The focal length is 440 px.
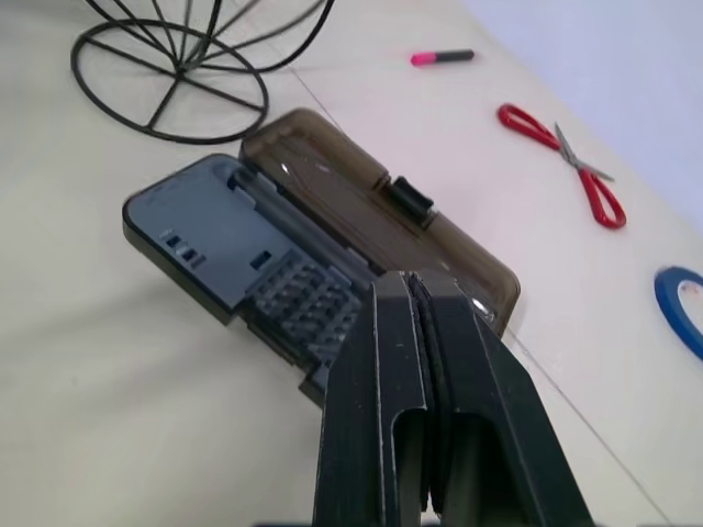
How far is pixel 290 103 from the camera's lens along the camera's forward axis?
1.113ft

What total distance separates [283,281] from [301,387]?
0.053 metres

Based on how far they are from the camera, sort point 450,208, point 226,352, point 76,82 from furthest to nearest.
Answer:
point 450,208 → point 76,82 → point 226,352

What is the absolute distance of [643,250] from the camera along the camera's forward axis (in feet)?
1.444

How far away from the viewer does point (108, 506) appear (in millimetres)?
154

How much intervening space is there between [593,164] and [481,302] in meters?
0.336

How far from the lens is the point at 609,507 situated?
0.799 ft

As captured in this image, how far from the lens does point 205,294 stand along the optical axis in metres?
0.204

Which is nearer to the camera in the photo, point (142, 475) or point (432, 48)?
point (142, 475)

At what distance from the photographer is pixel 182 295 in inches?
8.34

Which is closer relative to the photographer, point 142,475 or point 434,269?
point 142,475

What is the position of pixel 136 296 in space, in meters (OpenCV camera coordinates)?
(-0.099, 0.015, 0.202)

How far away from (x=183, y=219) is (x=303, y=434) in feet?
0.396

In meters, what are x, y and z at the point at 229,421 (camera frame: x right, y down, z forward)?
(-0.052, 0.068, 0.188)

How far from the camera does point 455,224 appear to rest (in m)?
0.334

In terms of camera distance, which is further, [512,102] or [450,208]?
[512,102]

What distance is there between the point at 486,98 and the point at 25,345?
0.489 m

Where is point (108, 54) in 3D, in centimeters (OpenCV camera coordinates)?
(-16.2, -14.2, 28.7)

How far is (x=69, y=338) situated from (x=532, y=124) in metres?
0.499

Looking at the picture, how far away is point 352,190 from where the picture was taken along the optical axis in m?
0.303

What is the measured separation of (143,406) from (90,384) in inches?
0.89

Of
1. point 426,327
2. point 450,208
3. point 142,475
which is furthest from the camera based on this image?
point 450,208

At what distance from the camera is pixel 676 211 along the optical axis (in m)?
0.535
